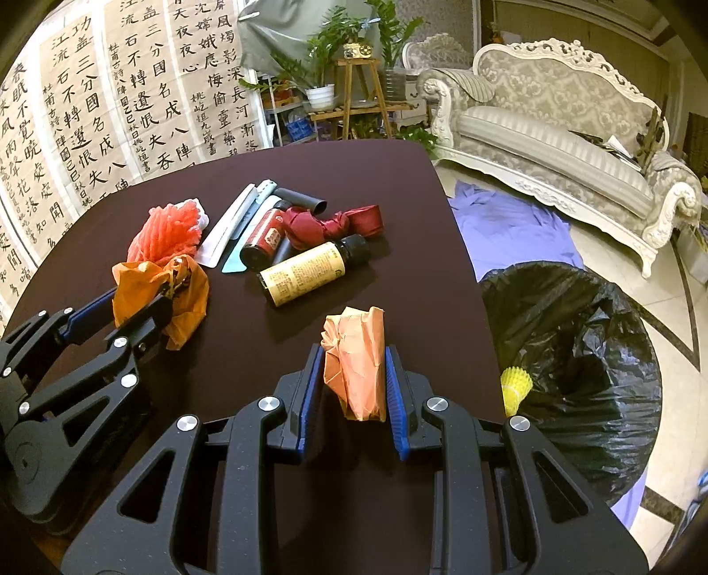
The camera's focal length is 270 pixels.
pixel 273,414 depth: 72 mm
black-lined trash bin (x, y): 575,345
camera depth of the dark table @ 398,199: 241 mm
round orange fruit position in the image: not in the image
